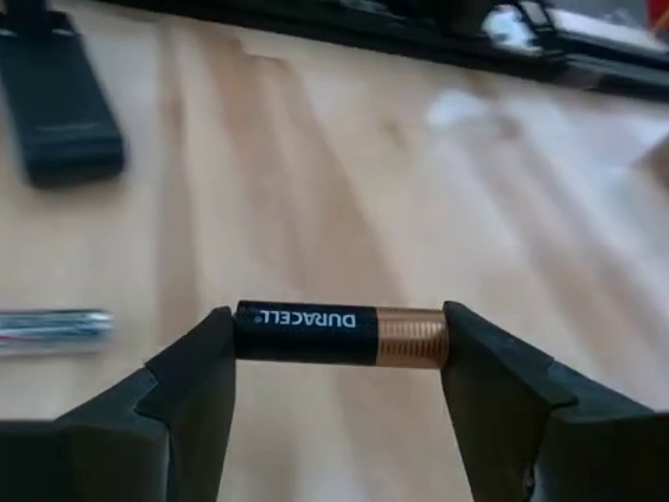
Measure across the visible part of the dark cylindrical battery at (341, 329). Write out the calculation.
Real size ≈ 1.3 cm
Opposite edges: (340, 362), (342, 305)
Size in the image = √((342 − 340)² + (362 − 305)²) = 57 px
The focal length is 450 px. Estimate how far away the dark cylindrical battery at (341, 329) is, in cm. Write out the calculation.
Distance from the camera = focal length × real size ÷ size in the image = 450 × 1.3 ÷ 57 = 10.3 cm
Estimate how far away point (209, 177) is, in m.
0.216
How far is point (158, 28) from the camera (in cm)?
28.3
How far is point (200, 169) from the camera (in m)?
0.217
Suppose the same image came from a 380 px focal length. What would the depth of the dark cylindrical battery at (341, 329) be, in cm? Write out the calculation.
Distance from the camera = focal length × real size ÷ size in the image = 380 × 1.3 ÷ 57 = 8.7 cm
